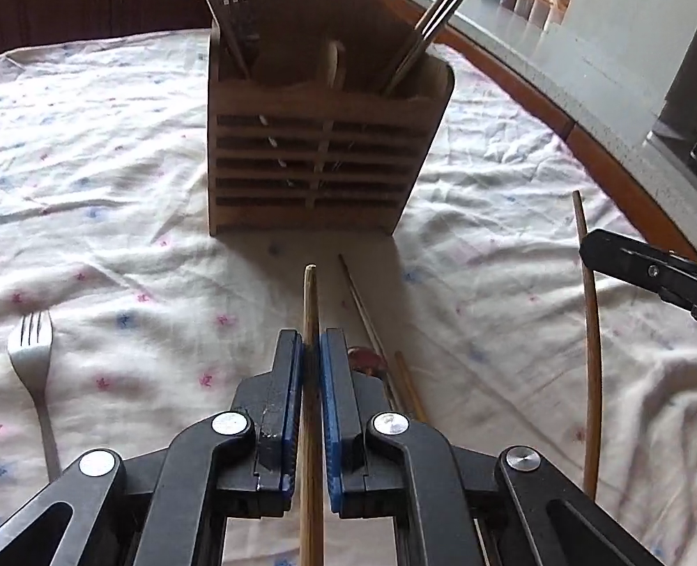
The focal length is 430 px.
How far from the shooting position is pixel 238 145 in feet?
0.783

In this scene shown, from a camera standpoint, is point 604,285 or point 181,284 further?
point 604,285

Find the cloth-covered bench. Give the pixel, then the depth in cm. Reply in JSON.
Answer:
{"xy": [62, 165], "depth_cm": 29.0}

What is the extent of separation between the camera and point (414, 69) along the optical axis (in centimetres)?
26.4

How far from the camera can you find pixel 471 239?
352 mm

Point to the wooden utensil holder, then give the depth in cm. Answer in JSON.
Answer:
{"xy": [327, 152], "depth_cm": 25.8}

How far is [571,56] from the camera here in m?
0.764

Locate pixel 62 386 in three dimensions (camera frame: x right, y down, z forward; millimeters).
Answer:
(-152, 61, 191)

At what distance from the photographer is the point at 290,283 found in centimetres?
27.8

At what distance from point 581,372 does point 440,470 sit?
0.275 metres

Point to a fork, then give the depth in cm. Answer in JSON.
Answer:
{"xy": [32, 354], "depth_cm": 18.8}

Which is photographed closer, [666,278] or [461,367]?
[666,278]

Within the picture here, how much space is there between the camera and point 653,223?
471 millimetres

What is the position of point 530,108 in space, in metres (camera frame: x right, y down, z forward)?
(0.315, -0.284, 0.638)

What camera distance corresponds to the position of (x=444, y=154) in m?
0.427

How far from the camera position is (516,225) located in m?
0.382

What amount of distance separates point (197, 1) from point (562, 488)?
1322 mm

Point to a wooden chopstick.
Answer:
(309,304)

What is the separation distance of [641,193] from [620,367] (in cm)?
32.0

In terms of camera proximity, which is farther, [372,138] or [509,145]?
[509,145]

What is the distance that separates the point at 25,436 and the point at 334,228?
0.816 feet
